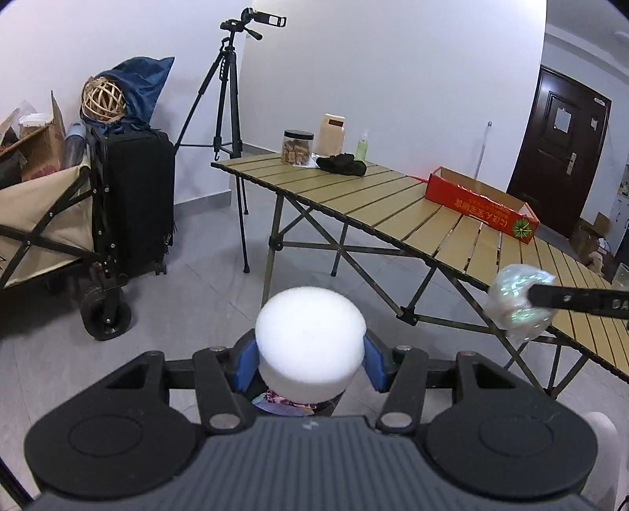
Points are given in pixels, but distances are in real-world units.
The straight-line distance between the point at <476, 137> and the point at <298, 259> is 1400 millimeters.
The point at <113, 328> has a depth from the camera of 726 millimeters.
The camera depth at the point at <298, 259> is 1304 millimeters.
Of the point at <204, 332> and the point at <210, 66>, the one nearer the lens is the point at <204, 332>.
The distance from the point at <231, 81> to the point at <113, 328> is 1038 millimeters.
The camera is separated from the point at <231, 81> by 1025 millimeters.
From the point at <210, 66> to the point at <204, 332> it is 1219 millimeters.
